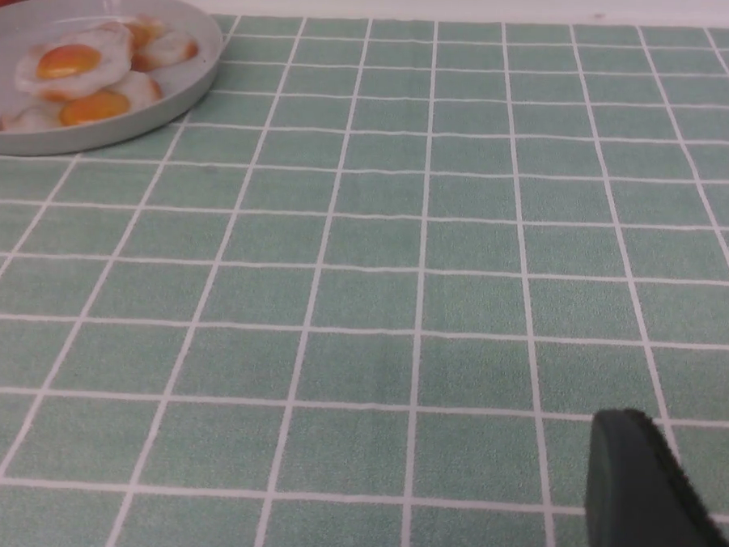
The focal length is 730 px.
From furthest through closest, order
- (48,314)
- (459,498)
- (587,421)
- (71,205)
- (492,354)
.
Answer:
1. (71,205)
2. (48,314)
3. (492,354)
4. (587,421)
5. (459,498)

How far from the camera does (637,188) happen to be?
0.380 metres

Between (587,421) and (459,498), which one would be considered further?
(587,421)

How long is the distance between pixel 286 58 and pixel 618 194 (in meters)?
0.246

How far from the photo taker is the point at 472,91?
18.21 inches

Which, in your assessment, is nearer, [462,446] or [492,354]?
[462,446]

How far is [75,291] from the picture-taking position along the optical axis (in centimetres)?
33.7

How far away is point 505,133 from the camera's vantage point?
42.4cm

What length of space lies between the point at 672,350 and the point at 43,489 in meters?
0.245

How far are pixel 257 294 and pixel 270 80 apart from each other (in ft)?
0.660

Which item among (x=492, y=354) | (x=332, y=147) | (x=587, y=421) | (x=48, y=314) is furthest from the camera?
(x=332, y=147)

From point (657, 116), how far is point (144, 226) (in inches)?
11.78

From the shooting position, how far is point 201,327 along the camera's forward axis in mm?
318

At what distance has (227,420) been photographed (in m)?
0.282

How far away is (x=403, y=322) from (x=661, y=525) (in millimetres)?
233

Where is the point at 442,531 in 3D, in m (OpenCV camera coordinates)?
(0.026, 0.086, 0.244)

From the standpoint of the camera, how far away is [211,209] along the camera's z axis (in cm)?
37.9

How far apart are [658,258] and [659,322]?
0.043 m

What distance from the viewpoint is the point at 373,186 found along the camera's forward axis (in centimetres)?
39.0

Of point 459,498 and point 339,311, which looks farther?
point 339,311

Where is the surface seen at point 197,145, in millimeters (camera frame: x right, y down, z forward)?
(-94, -72, 424)

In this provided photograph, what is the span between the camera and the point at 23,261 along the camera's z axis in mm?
354

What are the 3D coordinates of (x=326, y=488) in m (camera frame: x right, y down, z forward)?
(-0.013, 0.076, 0.258)
